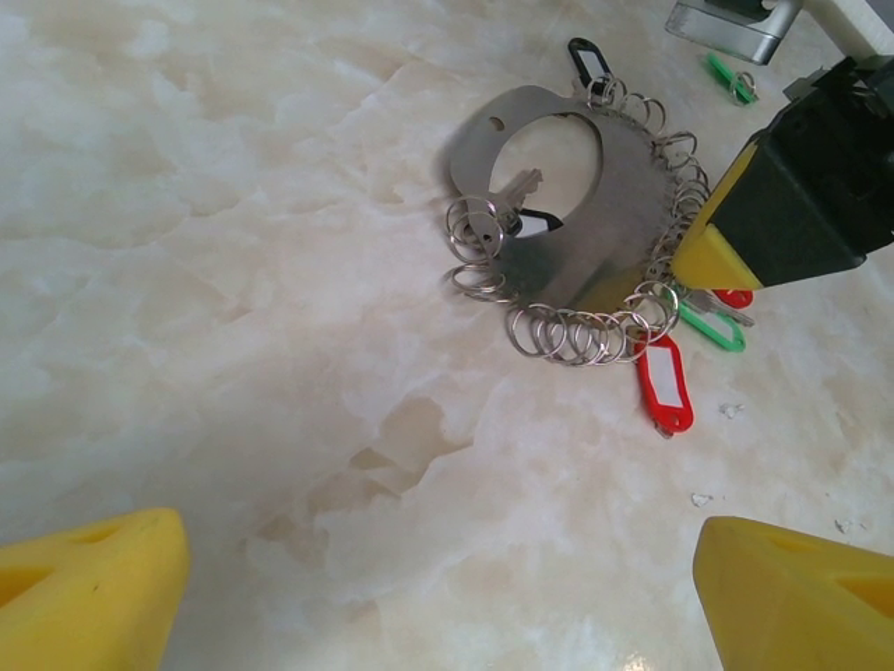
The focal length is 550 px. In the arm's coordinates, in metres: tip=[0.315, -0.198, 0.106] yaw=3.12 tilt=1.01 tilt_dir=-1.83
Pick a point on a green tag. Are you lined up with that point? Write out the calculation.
Green tag: pixel (713, 327)
Spot straight below the gripper: (335, 585)
Gap right in the image: about 0.177 m
Gap up in the image: about 0.125 m
Image right, in the arm's axes = (cos(yaw), sin(yaw)) = (cos(3.12), sin(3.12)) = (-1.000, 0.022)
Image up, in the arm's axes = (-sin(yaw), cos(yaw)) = (-0.022, -1.000)
Move = gap right * image right + gap up * image up = 0.177 * (-1.000, 0.022) + 0.125 * (-0.022, -1.000) = (-0.180, -0.121) m
New position = tip + move = (0.315, -0.198) + (-0.180, -0.121) = (0.135, -0.319) m
Length of the move = sqrt((-0.180)^2 + (-0.121)^2) = 0.217 m
Lined up (within 0.02 m)? 0.217 >= 0.02, so no
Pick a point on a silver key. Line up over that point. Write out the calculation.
Silver key: pixel (518, 181)
Spot straight below the gripper: (335, 585)
Gap right in the image: about 0.072 m
Gap up in the image: about 0.189 m
Image right, in the arm's axes = (cos(yaw), sin(yaw)) = (cos(3.12), sin(3.12)) = (-1.000, 0.022)
Image up, in the arm's axes = (-sin(yaw), cos(yaw)) = (-0.022, -1.000)
Move = gap right * image right + gap up * image up = 0.072 * (-1.000, 0.022) + 0.189 * (-0.022, -1.000) = (-0.076, -0.187) m
New position = tip + move = (0.315, -0.198) + (-0.076, -0.187) = (0.239, -0.385) m
Length of the move = sqrt((-0.076)^2 + (-0.187)^2) = 0.202 m
Lined up before moving (within 0.02 m)? 0.202 >= 0.02, so no
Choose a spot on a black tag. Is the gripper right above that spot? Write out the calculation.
Black tag: pixel (539, 221)
Spot straight below the gripper: (335, 585)
Gap right in the image: about 0.082 m
Gap up in the image: about 0.165 m
Image right, in the arm's axes = (cos(yaw), sin(yaw)) = (cos(3.12), sin(3.12)) = (-1.000, 0.022)
Image up, in the arm's axes = (-sin(yaw), cos(yaw)) = (-0.022, -1.000)
Move = gap right * image right + gap up * image up = 0.082 * (-1.000, 0.022) + 0.165 * (-0.022, -1.000) = (-0.086, -0.163) m
New position = tip + move = (0.315, -0.198) + (-0.086, -0.163) = (0.229, -0.361) m
Length of the move = sqrt((-0.086)^2 + (-0.163)^2) = 0.184 m
Lined up (within 0.02 m)? 0.184 >= 0.02, so no
